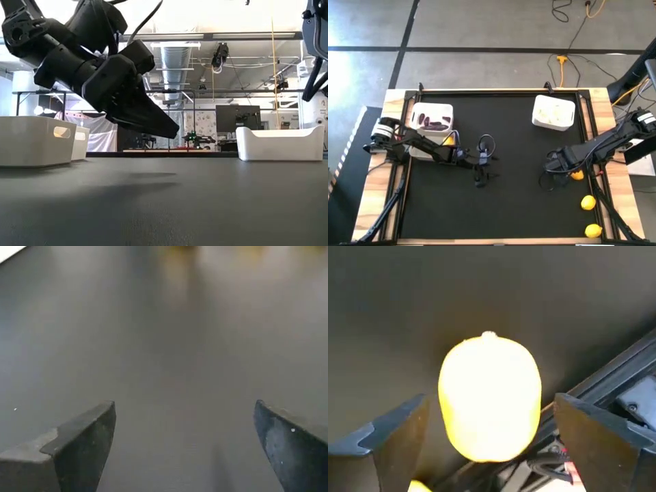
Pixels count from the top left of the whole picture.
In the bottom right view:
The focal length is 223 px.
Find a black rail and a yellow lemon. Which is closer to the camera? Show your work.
Black rail: at (641, 355), depth ≈ 15.9 cm
Yellow lemon: at (489, 396), depth ≈ 9.8 cm
Depths: 9.8 < 15.9
Closer to the camera: yellow lemon
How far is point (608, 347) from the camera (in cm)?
16.5
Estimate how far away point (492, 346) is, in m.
0.10
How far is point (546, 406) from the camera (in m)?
0.18
